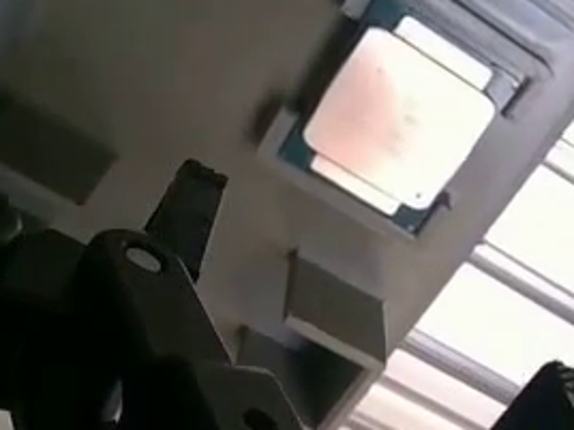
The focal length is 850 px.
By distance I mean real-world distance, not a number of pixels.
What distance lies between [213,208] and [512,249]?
0.162 meters

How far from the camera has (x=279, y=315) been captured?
278 millimetres

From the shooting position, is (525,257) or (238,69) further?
(525,257)

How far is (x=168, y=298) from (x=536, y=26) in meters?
0.169

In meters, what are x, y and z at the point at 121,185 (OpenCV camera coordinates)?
(-0.049, -0.008, 0.261)

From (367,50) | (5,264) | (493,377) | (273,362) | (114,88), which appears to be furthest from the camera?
(493,377)

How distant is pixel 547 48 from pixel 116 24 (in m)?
0.118

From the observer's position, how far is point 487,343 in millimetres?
287

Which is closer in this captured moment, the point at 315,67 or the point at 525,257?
the point at 315,67

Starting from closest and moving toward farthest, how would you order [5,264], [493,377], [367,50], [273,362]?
[5,264], [367,50], [273,362], [493,377]

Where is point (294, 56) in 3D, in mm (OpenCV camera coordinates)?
(3, -43, 243)

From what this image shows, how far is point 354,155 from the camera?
23.9 centimetres

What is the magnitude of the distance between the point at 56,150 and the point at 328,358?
103mm

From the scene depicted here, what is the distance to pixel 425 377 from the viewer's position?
294mm

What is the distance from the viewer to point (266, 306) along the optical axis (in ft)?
0.908

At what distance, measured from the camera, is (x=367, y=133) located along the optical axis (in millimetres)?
235

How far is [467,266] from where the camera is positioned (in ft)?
0.902

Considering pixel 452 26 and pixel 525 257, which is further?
pixel 525 257

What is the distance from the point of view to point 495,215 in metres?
0.259

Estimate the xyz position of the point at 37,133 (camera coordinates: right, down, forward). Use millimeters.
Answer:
(-68, -22, 244)

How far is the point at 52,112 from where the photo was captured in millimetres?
253

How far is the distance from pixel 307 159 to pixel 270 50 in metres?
0.031
